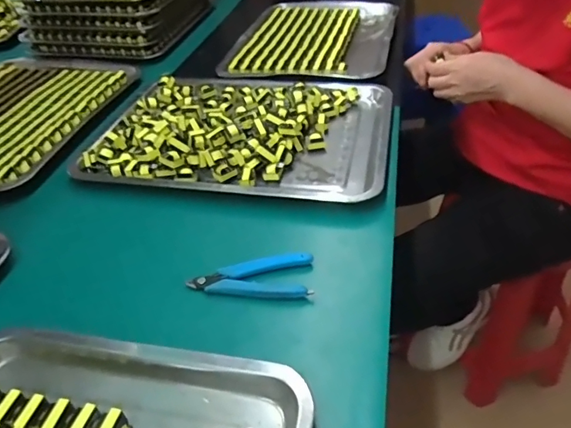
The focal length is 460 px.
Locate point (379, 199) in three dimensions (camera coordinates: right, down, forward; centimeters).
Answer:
(10.5, -1.7, 51.6)

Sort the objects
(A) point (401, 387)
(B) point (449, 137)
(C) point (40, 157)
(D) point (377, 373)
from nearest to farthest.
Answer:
(D) point (377, 373) < (C) point (40, 157) < (B) point (449, 137) < (A) point (401, 387)

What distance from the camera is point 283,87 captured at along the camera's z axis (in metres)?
0.71

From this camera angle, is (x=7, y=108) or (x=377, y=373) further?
(x=7, y=108)

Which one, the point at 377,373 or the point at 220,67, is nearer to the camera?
the point at 377,373

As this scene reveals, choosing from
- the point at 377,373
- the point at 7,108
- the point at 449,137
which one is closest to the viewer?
the point at 377,373

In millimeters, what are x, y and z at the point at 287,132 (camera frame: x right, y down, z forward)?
(3, -106, 601)

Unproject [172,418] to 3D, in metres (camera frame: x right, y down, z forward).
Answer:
(-0.083, 0.150, 0.340)

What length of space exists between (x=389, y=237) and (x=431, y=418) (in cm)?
83.1

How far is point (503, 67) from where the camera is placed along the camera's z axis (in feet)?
2.28

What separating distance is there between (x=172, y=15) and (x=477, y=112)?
659mm

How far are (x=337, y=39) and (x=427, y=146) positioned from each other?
0.999ft

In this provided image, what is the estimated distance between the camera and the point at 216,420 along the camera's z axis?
0.33m

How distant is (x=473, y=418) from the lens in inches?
47.89

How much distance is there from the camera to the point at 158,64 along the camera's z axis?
903mm

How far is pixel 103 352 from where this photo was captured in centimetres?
38.0

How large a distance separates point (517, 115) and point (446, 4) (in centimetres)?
163.1

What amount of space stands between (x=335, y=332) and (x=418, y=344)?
807 mm

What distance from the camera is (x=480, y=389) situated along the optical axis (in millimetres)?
1200

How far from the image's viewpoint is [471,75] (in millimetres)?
722

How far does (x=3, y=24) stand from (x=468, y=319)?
1.27 meters

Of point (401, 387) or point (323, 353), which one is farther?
point (401, 387)

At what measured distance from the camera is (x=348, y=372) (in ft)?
1.19
